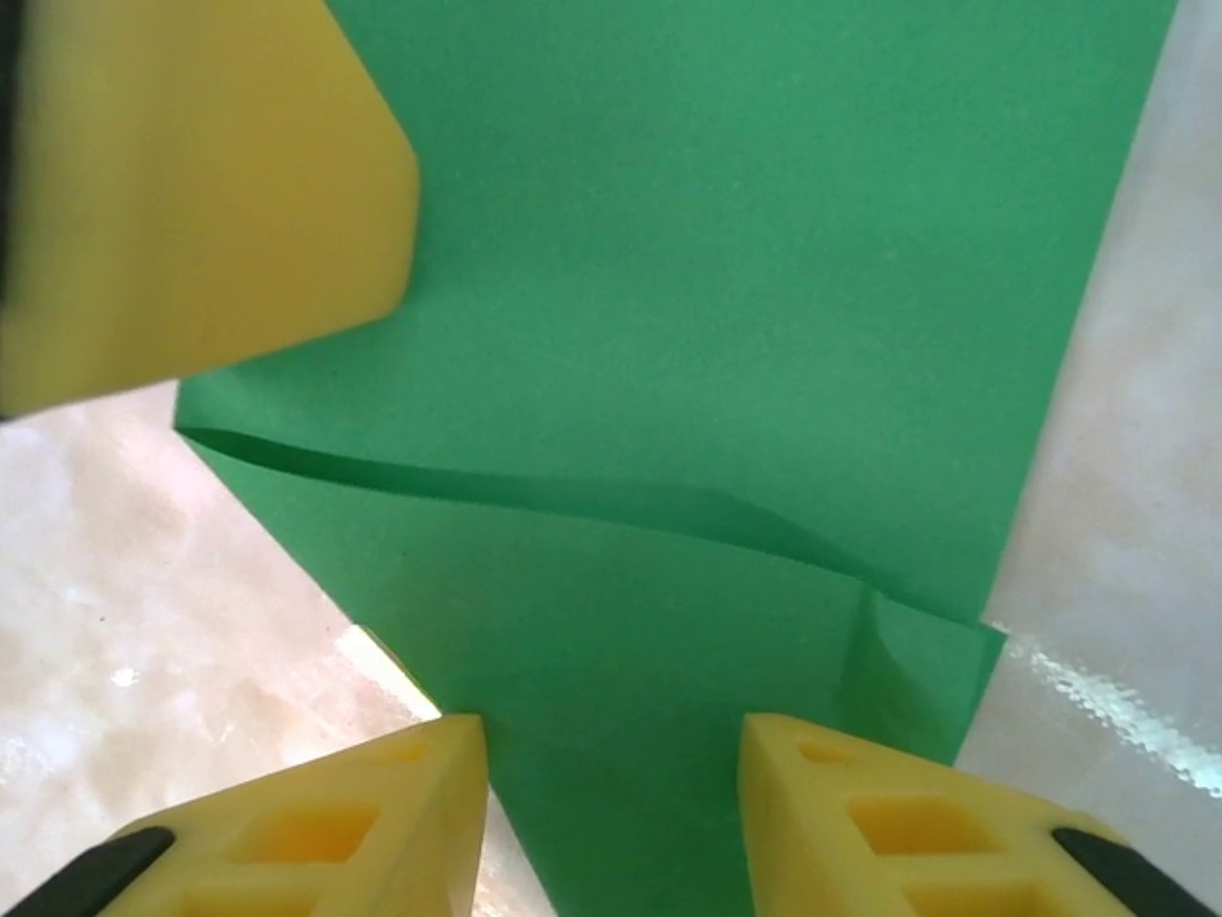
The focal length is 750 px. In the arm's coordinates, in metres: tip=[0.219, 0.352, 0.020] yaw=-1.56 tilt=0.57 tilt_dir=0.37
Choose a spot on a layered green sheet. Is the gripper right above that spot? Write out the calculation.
Layered green sheet: at (673, 459)
Going straight down, the gripper lands at: (630, 730)
Gap right in the image ≈ 0.006 m
Gap up in the image ≈ 0.036 m
Image right, in the arm's axes = (cos(yaw), sin(yaw)) = (cos(-1.56), sin(-1.56)) = (0.011, -1.000)
Image up, in the arm's axes = (-sin(yaw), cos(yaw)) = (1.000, 0.011)
Move = gap right * image right + gap up * image up = 0.006 * (0.011, -1.000) + 0.036 * (1.000, 0.011) = (0.036, -0.006) m
Goal = tip + move = (0.219, 0.352) + (0.036, -0.006) = (0.255, 0.346) m
Length of the move = sqrt(0.036^2 + (-0.006)^2) = 0.036 m
Lined up (within 0.02 m)? 0.036 >= 0.02, so no
